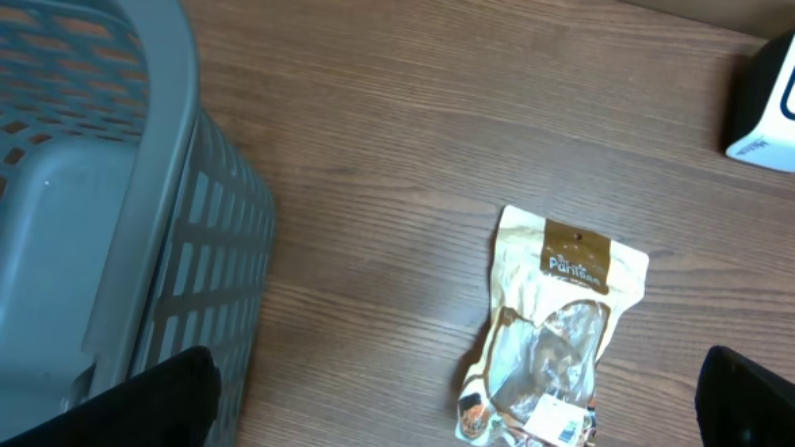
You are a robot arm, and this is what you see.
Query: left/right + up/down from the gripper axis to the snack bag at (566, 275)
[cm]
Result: right 12.2, down 15.7
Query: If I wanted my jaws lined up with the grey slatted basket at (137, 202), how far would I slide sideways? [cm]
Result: left 10.4
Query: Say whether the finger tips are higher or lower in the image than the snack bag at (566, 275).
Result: Lower.
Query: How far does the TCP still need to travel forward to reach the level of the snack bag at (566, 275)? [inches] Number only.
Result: 10.8
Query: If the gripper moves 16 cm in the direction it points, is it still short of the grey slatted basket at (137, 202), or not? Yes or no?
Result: No.
